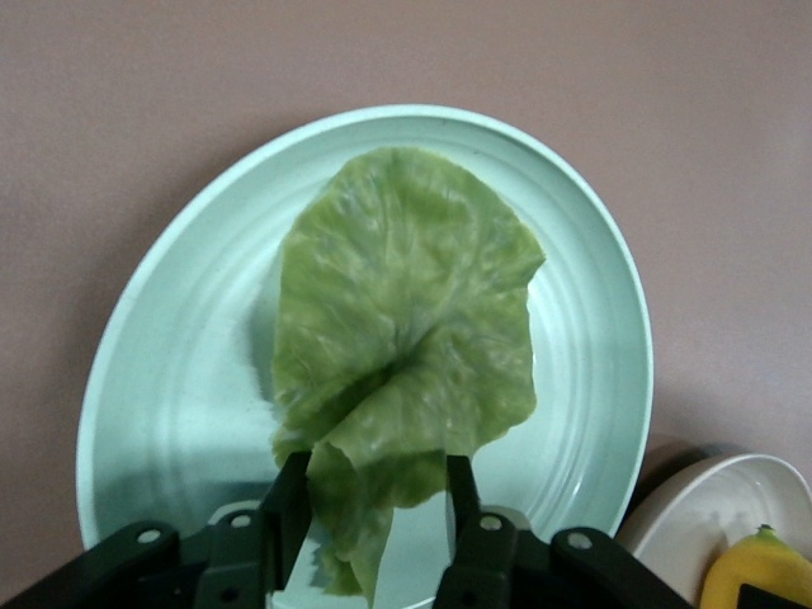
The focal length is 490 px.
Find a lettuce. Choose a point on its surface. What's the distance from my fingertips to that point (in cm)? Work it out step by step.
Where the fingertips would meet: pixel (379, 495), depth ≈ 16.4 cm
Lettuce: pixel (402, 340), depth ≈ 15.4 cm
Ahead = object depth − fingertip depth = 15.4 − 16.4 = -1.0 cm
Right of the fingertips ≈ 0.8 cm
Down from the fingertips ≈ -5.3 cm
Straight-line distance = √(ahead² + right² + down²) = √((-1.0)² + 0.8² + (-5.3)²) = 5.5 cm
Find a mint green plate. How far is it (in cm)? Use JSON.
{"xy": [171, 382], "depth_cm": 12.8}
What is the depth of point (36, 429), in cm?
12.4
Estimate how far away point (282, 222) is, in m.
0.138
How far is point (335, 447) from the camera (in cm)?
13.8
